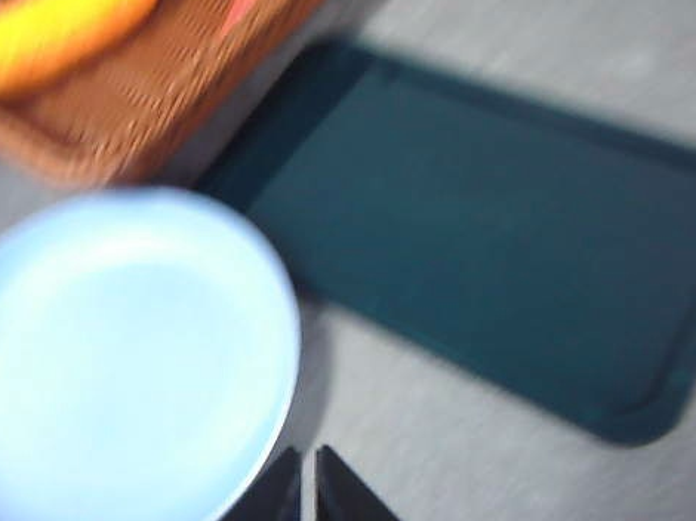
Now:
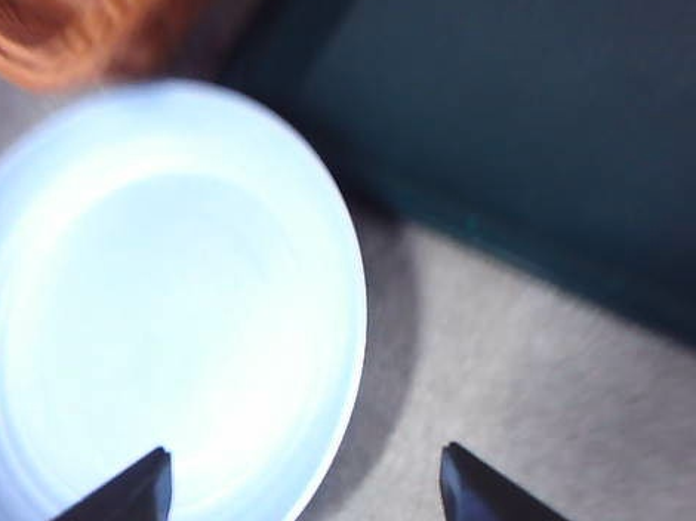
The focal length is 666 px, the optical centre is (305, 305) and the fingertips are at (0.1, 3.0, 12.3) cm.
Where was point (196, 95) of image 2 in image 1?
[178, 202]
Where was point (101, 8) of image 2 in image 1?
[111, 139]
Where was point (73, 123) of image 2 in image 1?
[74, 213]
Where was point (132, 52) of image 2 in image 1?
[131, 168]
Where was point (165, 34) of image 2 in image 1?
[154, 159]
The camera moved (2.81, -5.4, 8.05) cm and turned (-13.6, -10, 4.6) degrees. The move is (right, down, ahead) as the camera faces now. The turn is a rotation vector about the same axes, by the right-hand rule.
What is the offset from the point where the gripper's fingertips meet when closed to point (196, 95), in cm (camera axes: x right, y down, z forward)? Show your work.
In image 1: (178, 202)
Lens distortion: small
Corrected for the turn = (178, 202) rotated by (13.6, 10, -4.6) degrees = (277, 41)
Parallax in x = 277 - 196 = 81 px
Pixels from centre = 277 - 305 = -28 px
Depth = (focal length × move right - pixels from centre × move ahead) / parallax = (666 × 2.81 - (-28) × 8.05) / 81 = (1871.46 - (-225.4)) / 81 = 2096.86 / 81 = 25.9 cm
Right of the camera = (x - centre x) × depth / focal length = (196 - 305) × 25.9 / 666 = -4.2 cm
Down from the camera = (y - centre y) × depth / focal length = (95 - 305) × 25.9 / 666 = -8.2 cm
Offset = (right, down, depth) - fingertips = (-4.2, -8.2, 25.9) - (0.1, 3.0, 12.3) = (-4.3, -11.2, 13.6) cm
Between the fingers? no
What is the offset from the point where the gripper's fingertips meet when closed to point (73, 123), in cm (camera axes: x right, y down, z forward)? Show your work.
In image 1: (74, 213)
Lens distortion: small
Corrected for the turn = (74, 213) rotated by (13.6, 10, -4.6) degrees = (176, 66)
Parallax in x = 176 - 73 = 103 px
Pixels from centre = 176 - 305 = -129 px
Depth = (focal length × move right - pixels from centre × move ahead) / parallax = (666 × 2.81 - (-129) × 8.05) / 103 = (1871.46 - (-1038.45)) / 103 = 2909.91 / 103 = 28.3 cm
Right of the camera = (x - centre x) × depth / focal length = (73 - 305) × 28.3 / 666 = -9.9 cm
Down from the camera = (y - centre y) × depth / focal length = (123 - 305) × 28.3 / 666 = -7.7 cm
Offset = (right, down, depth) - fingertips = (-9.9, -7.7, 28.3) - (0.1, 3.0, 12.3) = (-10.0, -10.7, 16.0) cm
Between the fingers? no
